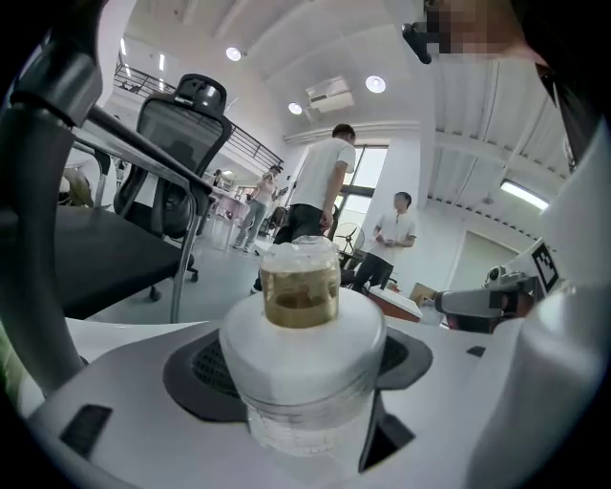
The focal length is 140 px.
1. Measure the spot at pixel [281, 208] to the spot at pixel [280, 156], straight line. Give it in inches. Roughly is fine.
101 inches
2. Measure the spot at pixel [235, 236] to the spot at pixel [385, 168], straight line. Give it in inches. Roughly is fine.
155 inches
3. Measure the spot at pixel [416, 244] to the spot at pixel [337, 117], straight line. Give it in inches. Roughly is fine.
184 inches
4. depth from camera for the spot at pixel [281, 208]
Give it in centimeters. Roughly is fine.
497 centimeters
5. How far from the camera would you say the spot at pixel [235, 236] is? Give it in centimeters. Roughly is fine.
255 centimeters
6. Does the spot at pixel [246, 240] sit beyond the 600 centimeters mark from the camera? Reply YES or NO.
NO
